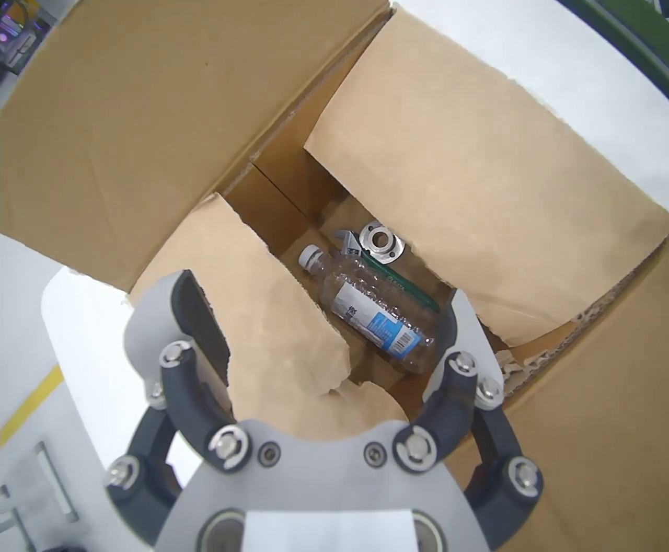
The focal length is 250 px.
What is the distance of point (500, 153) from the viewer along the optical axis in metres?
0.155

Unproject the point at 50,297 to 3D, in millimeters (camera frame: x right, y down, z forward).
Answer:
(-540, 36, 453)

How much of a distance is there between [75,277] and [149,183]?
440 mm

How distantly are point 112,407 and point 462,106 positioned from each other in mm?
609

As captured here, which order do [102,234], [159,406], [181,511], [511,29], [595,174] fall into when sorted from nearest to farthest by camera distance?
[181,511]
[159,406]
[595,174]
[102,234]
[511,29]

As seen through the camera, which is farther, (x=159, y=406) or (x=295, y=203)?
(x=295, y=203)

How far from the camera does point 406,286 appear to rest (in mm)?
299

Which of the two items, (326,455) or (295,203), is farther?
(295,203)

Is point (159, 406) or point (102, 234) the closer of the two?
point (159, 406)

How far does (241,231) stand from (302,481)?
6.19 inches

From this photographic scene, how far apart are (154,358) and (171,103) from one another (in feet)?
0.522

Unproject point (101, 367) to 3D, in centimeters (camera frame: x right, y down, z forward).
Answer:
(-38.9, 15.3, 40.9)

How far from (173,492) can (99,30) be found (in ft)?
0.720

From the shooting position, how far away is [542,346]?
14.1 cm

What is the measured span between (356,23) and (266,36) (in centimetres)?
6.4

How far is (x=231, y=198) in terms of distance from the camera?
0.660 ft

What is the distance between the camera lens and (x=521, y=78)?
0.953 ft

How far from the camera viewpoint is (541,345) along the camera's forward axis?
5.61 inches

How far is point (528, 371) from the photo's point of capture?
0.137 m

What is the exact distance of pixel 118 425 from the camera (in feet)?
1.285

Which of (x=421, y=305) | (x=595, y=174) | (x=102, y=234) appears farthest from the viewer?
(x=421, y=305)

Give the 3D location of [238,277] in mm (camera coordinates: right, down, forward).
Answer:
(-62, -1, 176)

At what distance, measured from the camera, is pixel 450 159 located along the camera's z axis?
0.167 m
